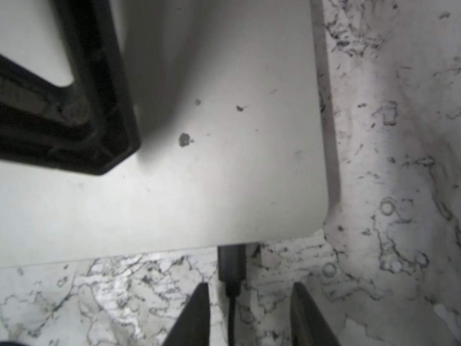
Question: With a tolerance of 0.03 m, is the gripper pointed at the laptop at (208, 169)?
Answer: no

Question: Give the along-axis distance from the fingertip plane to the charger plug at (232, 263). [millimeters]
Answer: 7 mm

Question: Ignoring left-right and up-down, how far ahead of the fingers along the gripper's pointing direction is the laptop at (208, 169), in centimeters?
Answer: 1.9 cm

